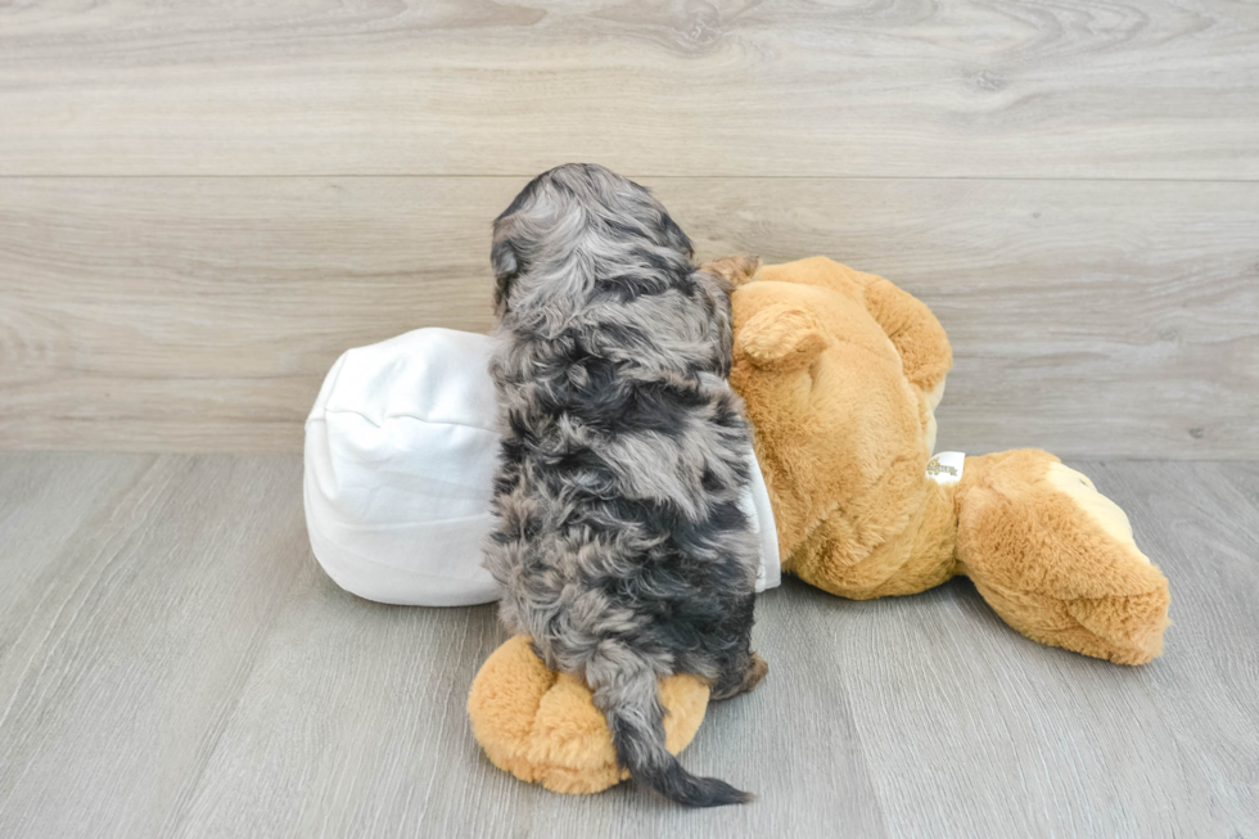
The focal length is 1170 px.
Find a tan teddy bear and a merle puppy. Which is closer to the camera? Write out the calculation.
Tan teddy bear: at (863, 509), depth ≈ 60.1 cm
Merle puppy: at (619, 458), depth ≈ 51.6 cm
Depths: 51.6 < 60.1
Closer to the camera: merle puppy
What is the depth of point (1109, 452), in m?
0.798
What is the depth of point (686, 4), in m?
0.675
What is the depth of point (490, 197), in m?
0.719
